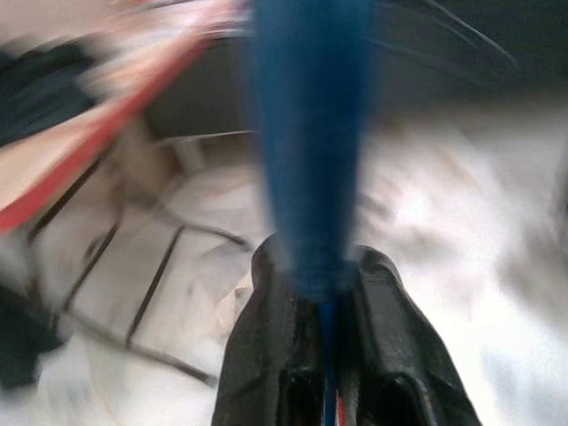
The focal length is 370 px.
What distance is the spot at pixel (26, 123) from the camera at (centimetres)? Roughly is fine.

45 centimetres

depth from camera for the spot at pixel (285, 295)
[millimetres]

68 millimetres

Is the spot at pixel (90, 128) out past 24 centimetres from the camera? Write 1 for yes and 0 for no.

1

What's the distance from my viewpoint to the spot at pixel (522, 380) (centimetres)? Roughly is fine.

79 centimetres

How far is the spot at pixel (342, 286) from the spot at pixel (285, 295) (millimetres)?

11 millimetres

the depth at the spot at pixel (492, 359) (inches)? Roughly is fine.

33 inches

